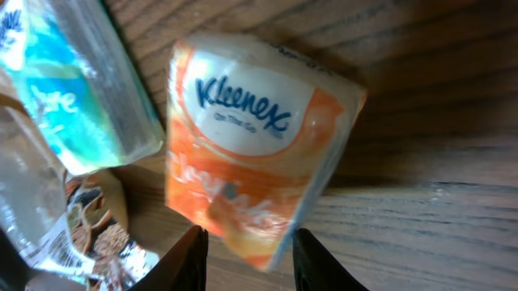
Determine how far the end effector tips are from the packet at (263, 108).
Roughly 5.3 centimetres.
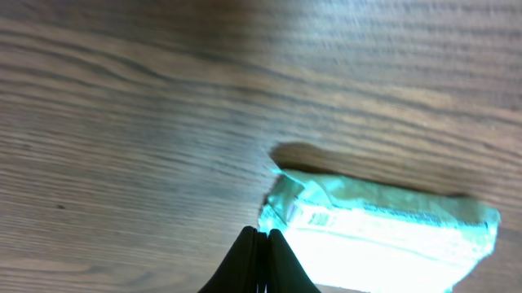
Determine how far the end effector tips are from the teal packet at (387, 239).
Roughly 8.0 centimetres.
